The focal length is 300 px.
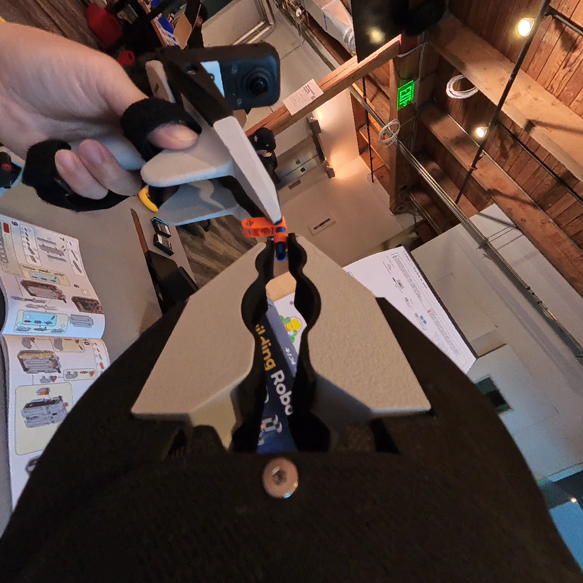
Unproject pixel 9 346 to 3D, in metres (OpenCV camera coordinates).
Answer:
(-0.302, 0.056, 0.322)

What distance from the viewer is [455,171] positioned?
483.8cm

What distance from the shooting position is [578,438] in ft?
12.322

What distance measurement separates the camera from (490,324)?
13.603 feet

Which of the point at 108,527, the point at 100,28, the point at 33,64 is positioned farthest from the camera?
the point at 100,28

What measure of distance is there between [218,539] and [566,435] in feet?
17.019

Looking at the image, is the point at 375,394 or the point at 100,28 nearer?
the point at 375,394

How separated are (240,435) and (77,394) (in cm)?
20.6

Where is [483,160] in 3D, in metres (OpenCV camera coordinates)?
(2.510, -1.756, 3.908)

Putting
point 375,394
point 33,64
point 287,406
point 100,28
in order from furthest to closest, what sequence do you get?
point 100,28
point 287,406
point 33,64
point 375,394

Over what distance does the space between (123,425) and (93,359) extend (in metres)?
0.421

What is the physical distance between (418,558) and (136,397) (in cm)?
5.8

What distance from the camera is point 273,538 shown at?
47 mm

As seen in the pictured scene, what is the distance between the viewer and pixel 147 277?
619mm

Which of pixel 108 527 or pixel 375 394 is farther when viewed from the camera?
pixel 375 394

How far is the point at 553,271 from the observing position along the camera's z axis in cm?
398.6

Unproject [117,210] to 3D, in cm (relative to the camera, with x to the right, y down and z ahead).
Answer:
(-38.4, -18.1, 63.9)

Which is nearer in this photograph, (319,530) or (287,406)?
(319,530)

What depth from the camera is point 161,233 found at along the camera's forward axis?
2.471ft

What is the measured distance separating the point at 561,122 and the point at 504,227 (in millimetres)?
1914

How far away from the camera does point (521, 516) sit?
0.175 ft

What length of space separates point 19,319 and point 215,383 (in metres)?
0.394

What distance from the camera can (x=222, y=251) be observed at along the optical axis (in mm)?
3462
